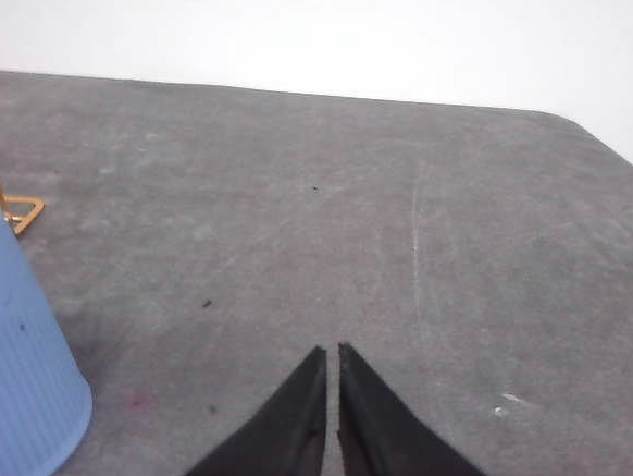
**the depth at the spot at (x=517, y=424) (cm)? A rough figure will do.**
About 25cm from the camera.

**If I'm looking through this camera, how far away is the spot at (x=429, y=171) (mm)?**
509mm, roughly.

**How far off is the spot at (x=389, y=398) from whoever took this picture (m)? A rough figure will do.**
I'd estimate 0.09m.

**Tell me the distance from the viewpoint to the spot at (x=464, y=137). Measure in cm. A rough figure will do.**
The spot at (x=464, y=137) sits about 60cm away.

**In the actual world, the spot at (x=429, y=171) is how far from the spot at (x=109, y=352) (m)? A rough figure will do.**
The distance is about 0.36m.

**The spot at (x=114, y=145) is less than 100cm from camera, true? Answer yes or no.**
Yes.

